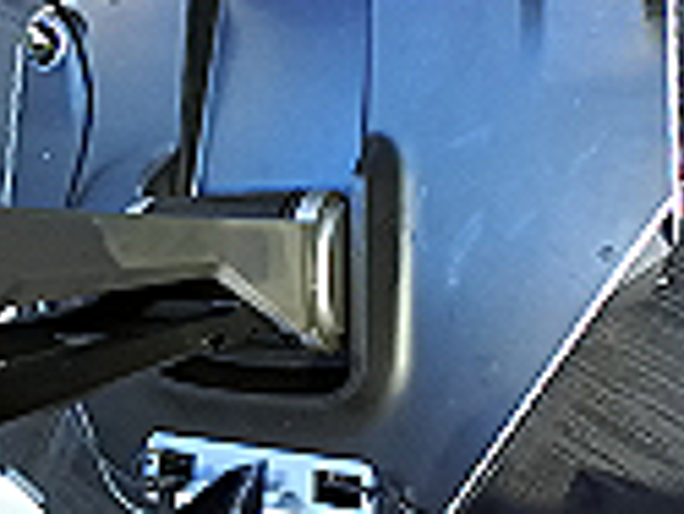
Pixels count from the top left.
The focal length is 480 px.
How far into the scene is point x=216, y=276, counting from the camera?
265 mm
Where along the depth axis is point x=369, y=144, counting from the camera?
417 mm
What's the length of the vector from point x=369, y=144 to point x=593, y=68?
184 mm
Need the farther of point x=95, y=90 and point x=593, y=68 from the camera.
point x=95, y=90
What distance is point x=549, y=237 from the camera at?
376 mm
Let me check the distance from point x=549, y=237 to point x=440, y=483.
218 mm
